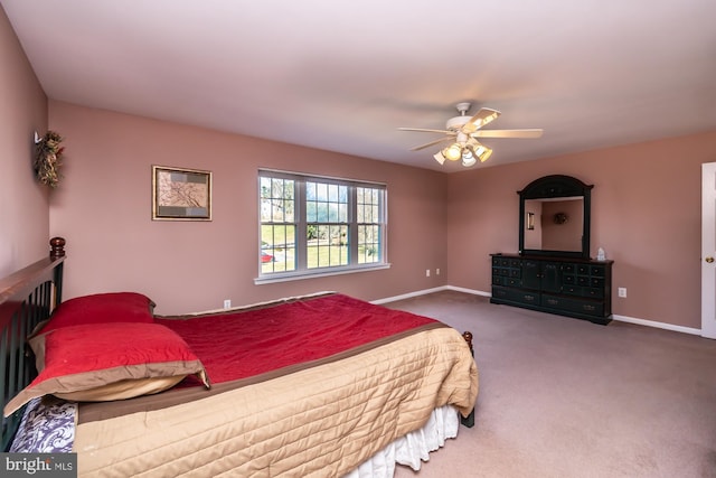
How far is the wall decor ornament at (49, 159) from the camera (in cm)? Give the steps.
Opposite edges: (51, 130), (49, 187)
Physical span ~ 38.7 cm
Apparent span = sqrt((51 - 49)**2 + (187 - 130)**2) = 57 px
Focal length ~ 340 px
Depth = focal length * physical span / apparent span = 340 * 38.7 / 57 = 230.8 cm
